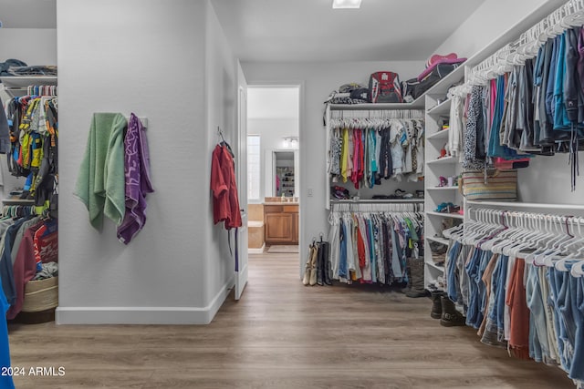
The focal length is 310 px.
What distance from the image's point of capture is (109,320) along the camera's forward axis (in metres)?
2.47

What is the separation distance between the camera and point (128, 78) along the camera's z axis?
247 cm

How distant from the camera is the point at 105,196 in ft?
7.70

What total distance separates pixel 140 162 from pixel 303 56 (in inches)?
91.8

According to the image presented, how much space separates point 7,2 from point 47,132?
4.18 feet

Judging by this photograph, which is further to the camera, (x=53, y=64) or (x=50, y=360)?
(x=53, y=64)

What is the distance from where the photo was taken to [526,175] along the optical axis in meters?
2.26

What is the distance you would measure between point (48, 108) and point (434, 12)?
3.45 metres

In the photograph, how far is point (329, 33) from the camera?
3.21 m

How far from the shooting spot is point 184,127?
2482mm

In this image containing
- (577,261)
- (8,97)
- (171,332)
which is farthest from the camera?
(8,97)

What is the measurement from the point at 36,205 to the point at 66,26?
1459 millimetres

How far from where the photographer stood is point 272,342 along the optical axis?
87.3 inches

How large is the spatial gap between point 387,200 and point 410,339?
5.51 ft

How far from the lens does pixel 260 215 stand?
625 centimetres

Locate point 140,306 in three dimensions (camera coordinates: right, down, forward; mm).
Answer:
(-1190, 885, 2480)

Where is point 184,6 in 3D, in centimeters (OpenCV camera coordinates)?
(-84, -147, 246)

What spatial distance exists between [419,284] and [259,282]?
69.3 inches

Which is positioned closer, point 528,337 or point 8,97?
point 528,337

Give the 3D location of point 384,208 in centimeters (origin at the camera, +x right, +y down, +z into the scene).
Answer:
(106, 16, 360)

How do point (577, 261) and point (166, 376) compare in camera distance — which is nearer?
point (577, 261)

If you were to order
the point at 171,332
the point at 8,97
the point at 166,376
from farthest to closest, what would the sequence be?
the point at 8,97 → the point at 171,332 → the point at 166,376

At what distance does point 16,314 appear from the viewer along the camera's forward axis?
2436mm
